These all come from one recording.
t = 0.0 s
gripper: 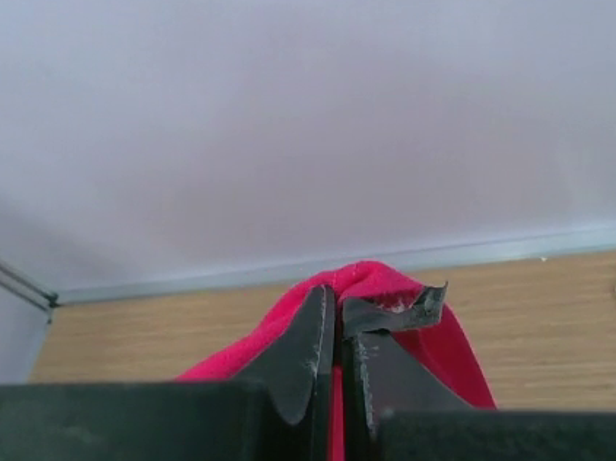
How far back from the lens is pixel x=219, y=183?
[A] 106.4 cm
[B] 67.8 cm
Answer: B
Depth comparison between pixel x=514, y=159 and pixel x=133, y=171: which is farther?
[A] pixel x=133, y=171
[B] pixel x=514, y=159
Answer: A
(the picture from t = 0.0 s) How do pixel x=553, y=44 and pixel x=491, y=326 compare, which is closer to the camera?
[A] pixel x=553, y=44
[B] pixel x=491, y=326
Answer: A
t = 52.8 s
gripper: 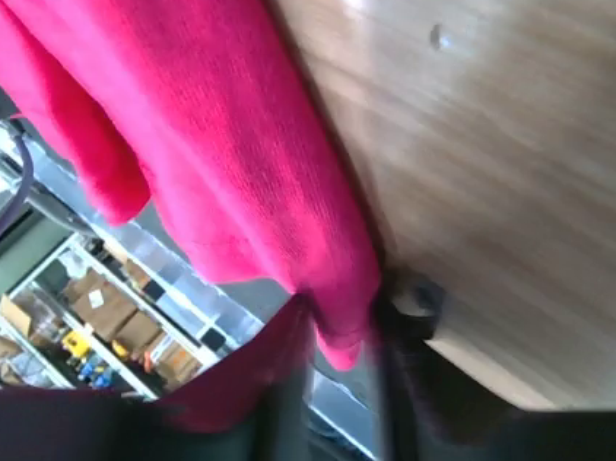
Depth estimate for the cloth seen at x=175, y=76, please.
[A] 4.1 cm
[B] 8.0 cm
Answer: B
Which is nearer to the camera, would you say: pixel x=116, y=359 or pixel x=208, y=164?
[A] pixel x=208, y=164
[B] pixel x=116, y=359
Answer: A
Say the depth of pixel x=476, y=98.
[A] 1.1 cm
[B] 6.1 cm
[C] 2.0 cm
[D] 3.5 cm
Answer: B
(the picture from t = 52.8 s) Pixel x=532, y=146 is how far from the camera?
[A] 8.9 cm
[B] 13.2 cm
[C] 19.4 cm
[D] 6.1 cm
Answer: D
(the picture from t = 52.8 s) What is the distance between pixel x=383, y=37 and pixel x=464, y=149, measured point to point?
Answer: 1.7 cm
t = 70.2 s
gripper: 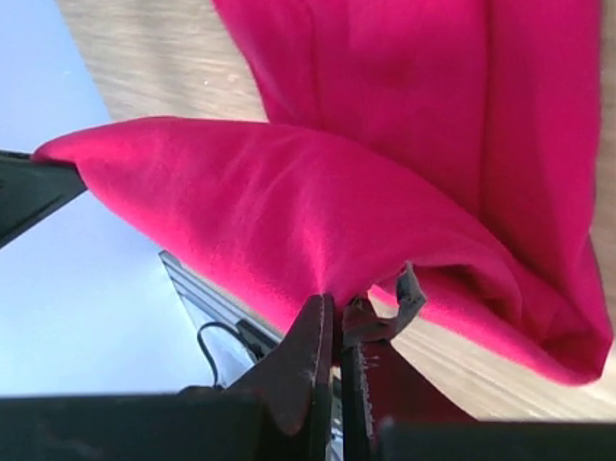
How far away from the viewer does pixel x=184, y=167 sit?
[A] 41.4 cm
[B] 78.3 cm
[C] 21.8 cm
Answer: C
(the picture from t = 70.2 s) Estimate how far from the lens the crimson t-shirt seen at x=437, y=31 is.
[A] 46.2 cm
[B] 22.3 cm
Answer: B
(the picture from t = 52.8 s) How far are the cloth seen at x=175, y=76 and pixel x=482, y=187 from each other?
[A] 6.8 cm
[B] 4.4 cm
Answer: B
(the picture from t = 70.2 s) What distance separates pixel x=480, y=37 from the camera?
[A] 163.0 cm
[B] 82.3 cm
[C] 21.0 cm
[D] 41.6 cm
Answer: C
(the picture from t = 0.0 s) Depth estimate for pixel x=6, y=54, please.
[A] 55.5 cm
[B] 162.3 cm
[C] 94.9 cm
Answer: A
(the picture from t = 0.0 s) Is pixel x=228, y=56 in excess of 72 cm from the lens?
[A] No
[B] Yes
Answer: A
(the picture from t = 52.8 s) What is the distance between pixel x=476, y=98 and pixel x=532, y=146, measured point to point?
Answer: 0.8 cm
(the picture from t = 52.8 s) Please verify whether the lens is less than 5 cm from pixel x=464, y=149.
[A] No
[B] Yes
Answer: A
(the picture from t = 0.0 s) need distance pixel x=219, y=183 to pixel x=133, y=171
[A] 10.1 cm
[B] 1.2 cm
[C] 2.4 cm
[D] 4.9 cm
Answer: A
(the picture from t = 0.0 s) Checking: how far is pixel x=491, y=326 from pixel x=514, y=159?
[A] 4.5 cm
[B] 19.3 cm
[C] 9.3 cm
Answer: B
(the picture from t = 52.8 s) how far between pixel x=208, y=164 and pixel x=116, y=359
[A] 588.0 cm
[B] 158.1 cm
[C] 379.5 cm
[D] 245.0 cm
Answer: C
